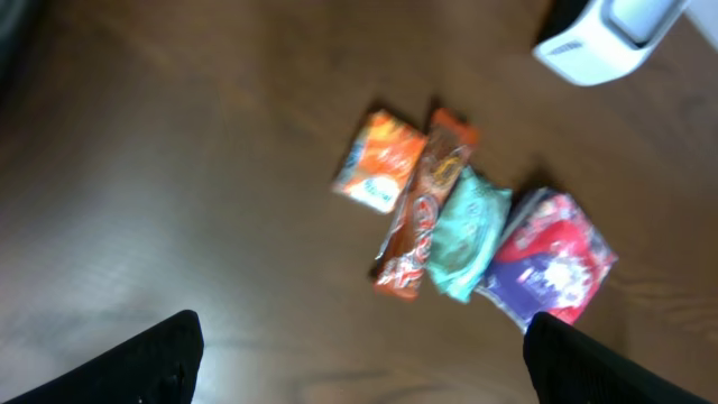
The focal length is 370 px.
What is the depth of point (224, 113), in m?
0.285
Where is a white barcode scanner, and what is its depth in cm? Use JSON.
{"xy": [601, 34], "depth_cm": 31.8}
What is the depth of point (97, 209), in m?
0.266
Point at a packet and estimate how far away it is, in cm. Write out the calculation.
Position in the image: (402, 257)
Endpoints: (391, 293), (457, 121)
Span in the image = √((457 - 391)² + (293 - 121)²) = 184 px
Physical span ≈ 17.1 cm
Depth = focal length · physical span / span in the image = 370 · 17.1 / 184 = 34.4 cm
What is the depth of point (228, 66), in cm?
28.0
